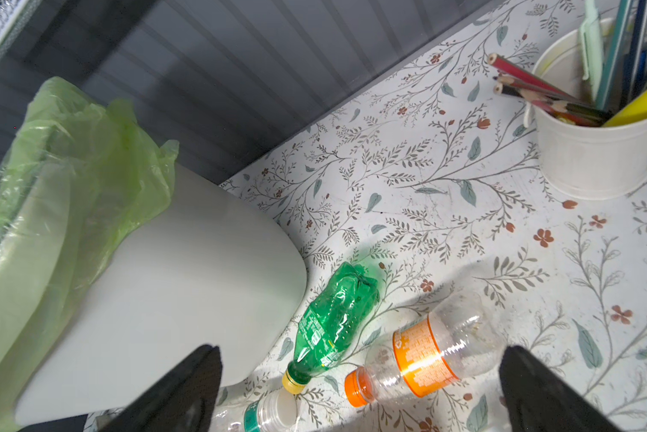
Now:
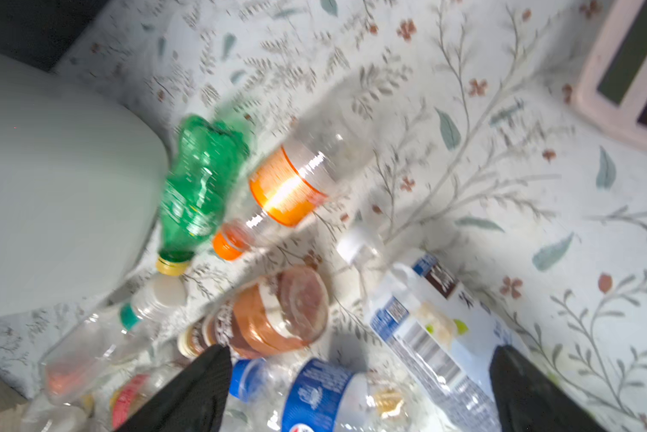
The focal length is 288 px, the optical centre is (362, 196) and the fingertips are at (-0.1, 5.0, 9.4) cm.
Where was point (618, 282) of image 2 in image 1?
out of view
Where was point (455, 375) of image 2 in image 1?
out of view
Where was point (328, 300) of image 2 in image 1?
out of view
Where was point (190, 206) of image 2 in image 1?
[327, 340]
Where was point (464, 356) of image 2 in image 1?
out of view
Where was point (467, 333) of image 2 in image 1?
out of view
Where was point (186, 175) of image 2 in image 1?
[329, 311]
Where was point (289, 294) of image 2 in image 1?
out of view
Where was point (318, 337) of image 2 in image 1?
out of view
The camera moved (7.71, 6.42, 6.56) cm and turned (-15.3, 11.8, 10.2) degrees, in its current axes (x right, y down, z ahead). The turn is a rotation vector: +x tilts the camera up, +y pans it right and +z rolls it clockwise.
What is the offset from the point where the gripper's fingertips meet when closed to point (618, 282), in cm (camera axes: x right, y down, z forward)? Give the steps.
Match in image 1: out of view, so can't triangulate
Depth ~ 18.1 cm
Right of the camera ~ 16.2 cm
Down from the camera ~ 5.1 cm
From the fingertips = (right, down, depth) - fingertips = (16.2, 5.1, 18.1) - (-0.1, 5.0, 9.4) = (16.3, 0.1, 8.7) cm
Is that point where the fingertips would close? no
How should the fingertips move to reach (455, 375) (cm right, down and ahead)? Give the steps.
Match in image 1: out of view, so can't triangulate
Depth ~ 15.4 cm
Right of the camera ~ 5.0 cm
Down from the camera ~ 9.0 cm
From the fingertips = (right, down, depth) - fingertips = (5.0, 9.0, 15.4) - (-0.1, 5.0, 9.4) = (5.1, 4.0, 6.0) cm
Is that point where the fingertips would close? no
